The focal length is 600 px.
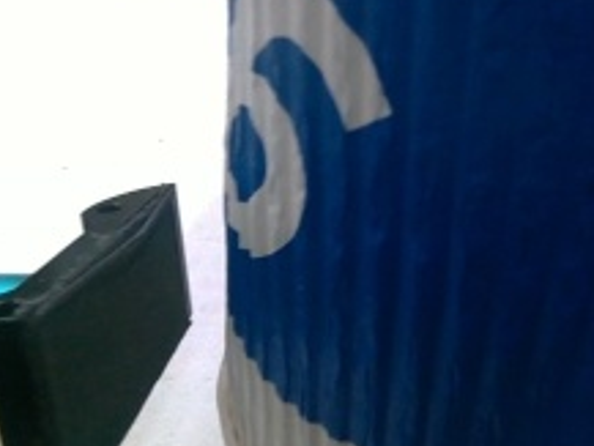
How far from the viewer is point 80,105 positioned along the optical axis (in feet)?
1.021

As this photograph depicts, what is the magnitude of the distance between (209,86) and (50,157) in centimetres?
9.4

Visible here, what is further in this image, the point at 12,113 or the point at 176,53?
the point at 176,53

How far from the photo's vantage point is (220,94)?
32.5cm

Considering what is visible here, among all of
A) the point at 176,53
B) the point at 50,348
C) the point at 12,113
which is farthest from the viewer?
the point at 176,53

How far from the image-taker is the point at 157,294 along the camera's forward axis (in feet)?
0.279

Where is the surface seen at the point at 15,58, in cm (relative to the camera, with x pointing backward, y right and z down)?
(-34.9, -15.2, -9.0)

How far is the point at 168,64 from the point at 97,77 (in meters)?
0.039

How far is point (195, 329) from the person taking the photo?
0.652 ft

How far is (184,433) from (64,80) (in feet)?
0.747

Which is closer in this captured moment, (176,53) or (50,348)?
(50,348)

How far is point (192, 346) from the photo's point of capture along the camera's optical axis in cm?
19.4

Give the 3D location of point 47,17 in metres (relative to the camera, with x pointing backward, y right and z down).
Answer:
(-0.397, -0.154, -0.130)

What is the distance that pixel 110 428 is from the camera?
0.249ft

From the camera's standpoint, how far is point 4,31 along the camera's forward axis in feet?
1.244

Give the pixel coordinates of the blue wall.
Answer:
(521, 217)

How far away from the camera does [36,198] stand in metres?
0.251

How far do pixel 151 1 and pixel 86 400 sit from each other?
407mm
